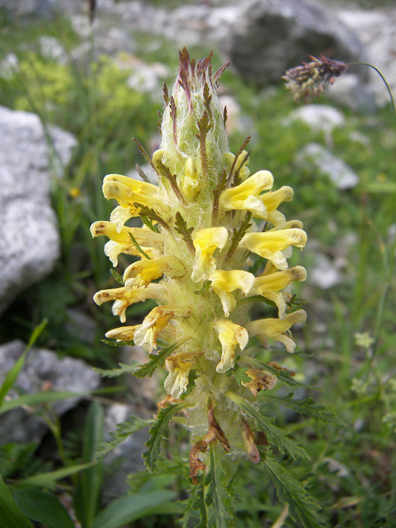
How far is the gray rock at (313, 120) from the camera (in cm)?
41.5
